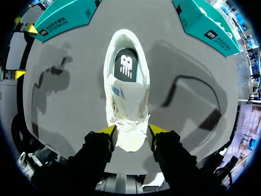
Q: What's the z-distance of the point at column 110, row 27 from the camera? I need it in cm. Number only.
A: 23.7
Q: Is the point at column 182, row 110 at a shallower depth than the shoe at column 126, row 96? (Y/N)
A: N
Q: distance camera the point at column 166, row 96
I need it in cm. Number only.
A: 24.5
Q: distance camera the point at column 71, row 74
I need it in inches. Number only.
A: 9.4
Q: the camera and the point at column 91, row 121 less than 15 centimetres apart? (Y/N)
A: N
